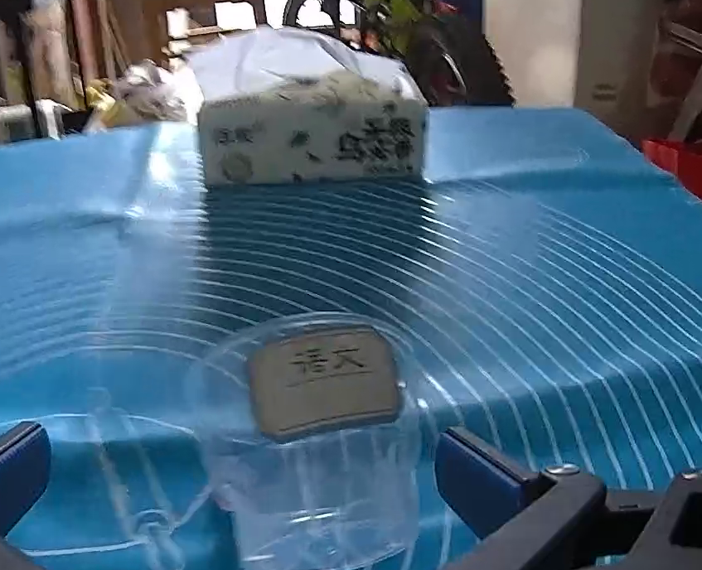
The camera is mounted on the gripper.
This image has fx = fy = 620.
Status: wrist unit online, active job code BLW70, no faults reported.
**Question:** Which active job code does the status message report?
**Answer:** The active job code reported is BLW70.

**Question:** Is the tissue box near (x=313, y=140) set back farther from the camera than the surface at (x=433, y=364)? True or false?
**Answer:** True.

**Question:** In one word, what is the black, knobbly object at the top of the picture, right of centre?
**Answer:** Tyre

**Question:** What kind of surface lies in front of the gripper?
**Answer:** A shiny blue covering with pale curved lines

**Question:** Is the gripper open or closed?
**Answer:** Open

**Question:** I'm trying to figure out if the surface at (x=484, y=2) or the surface at (x=628, y=303) is closer to the camera. Which?
**Answer:** The surface at (x=628, y=303).

**Question:** Measure the straight-line distance from the surface at (x=493, y=79) to the tissue box near (x=313, y=140). Measure in centimeters.
**Answer:** 33.8 cm.

